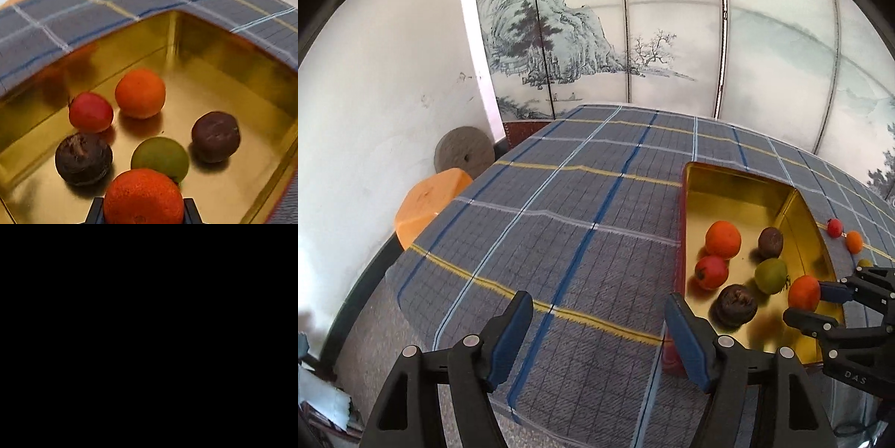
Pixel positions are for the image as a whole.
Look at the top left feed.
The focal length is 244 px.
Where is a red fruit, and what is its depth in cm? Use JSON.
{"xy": [91, 112], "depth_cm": 17.5}
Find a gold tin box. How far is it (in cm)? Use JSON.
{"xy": [282, 151], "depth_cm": 18.5}
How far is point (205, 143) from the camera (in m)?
0.167
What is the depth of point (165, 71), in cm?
24.0
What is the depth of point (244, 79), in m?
0.222
